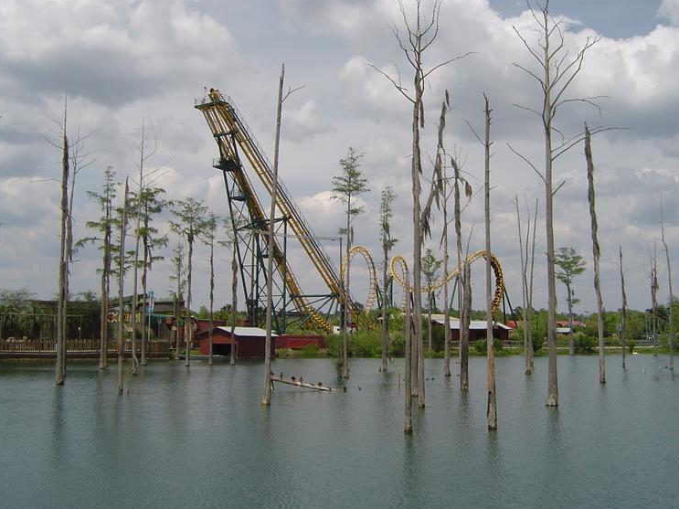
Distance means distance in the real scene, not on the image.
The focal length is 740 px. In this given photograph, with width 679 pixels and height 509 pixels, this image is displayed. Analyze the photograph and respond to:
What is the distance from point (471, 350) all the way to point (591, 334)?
13.1m

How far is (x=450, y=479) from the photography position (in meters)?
14.1

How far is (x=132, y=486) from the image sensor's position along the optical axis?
44.7ft

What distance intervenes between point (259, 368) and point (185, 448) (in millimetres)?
27882

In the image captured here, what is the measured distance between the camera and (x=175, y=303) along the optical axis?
183 feet

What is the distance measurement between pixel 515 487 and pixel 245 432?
832cm

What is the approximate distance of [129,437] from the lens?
743 inches

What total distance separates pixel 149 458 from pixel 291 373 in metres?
25.0

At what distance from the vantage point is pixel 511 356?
5889 centimetres

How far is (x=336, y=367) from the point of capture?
40169 mm

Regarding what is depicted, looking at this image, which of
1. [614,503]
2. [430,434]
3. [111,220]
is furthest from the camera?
[111,220]

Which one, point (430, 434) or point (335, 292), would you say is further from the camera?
point (335, 292)

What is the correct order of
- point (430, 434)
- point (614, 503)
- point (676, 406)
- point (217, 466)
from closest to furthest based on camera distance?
point (614, 503) → point (217, 466) → point (430, 434) → point (676, 406)

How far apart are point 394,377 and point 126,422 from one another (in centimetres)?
1776

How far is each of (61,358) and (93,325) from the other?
2671cm

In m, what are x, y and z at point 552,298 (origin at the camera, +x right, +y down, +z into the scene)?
(6.41, 1.32, 22.24)

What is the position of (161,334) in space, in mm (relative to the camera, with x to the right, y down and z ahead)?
(-15896, 7181, 66185)

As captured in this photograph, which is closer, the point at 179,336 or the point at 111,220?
the point at 111,220

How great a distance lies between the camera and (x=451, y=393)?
28980 millimetres

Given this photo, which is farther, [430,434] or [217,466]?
[430,434]

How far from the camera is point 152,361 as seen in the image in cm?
5204

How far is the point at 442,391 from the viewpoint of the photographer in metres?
29.7

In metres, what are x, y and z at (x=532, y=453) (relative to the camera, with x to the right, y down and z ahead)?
(4.26, 4.40, 16.34)
